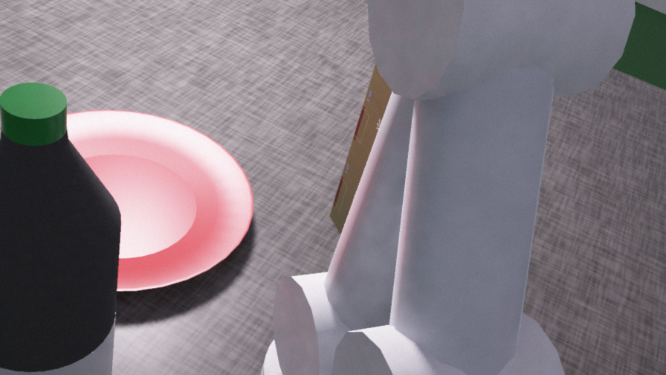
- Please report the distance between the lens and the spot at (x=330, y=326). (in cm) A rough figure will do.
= 53
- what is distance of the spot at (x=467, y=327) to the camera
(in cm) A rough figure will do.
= 39
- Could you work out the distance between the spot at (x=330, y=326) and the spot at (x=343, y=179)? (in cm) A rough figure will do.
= 28
